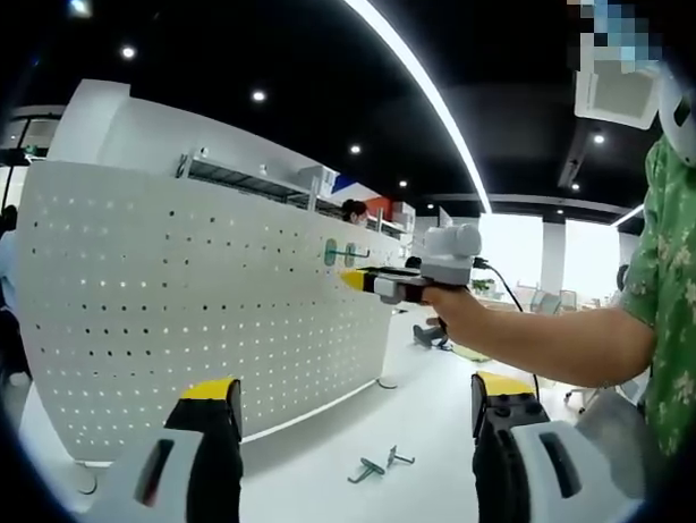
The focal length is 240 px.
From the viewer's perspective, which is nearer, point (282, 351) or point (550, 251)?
point (282, 351)

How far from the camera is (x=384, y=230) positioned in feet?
15.57

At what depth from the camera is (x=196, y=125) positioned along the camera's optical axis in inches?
79.59

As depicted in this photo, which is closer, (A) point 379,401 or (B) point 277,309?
(B) point 277,309

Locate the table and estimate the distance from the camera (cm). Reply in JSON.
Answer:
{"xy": [313, 449], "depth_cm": 29.2}

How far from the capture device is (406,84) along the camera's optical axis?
77.69 inches

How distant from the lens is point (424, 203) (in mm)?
5375

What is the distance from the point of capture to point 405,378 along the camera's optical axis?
0.60 meters

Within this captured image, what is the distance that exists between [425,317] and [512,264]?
15.107ft

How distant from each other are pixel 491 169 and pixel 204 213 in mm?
4393

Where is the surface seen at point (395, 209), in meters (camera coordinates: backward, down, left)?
(-5.174, -1.160, -1.039)

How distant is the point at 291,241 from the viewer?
33.8 cm

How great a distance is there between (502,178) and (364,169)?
104.71 inches

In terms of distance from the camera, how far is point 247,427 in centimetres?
28.4

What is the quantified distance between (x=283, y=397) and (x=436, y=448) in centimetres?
28.1

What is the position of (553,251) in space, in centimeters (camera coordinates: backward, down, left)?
(-417.1, -28.7, -492.2)

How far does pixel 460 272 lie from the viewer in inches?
10.27
